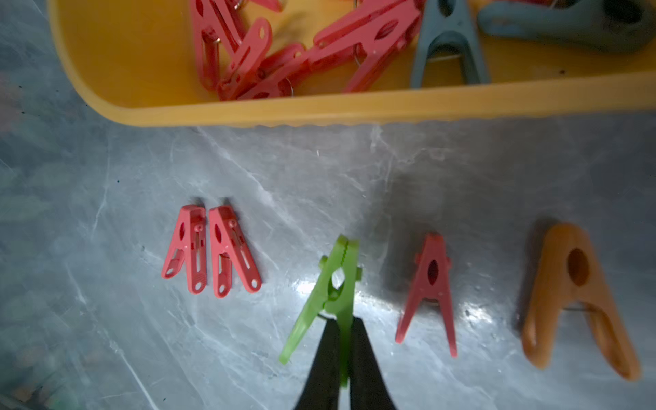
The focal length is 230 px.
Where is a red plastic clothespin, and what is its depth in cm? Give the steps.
Location: (377, 27)
Edge pixels: (343, 17), (390, 60)
Apparent span = √((390 − 343)² + (60 − 17)²) = 64 px
Physical span ≈ 3.0 cm
Depth = focal length × physical span ÷ apparent span = 230 × 3.0 ÷ 64 = 10.8 cm
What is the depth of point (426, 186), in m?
0.117
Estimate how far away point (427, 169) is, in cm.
11.7
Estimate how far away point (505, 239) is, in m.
0.109
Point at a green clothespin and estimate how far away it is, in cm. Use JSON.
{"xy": [329, 302], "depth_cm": 9.3}
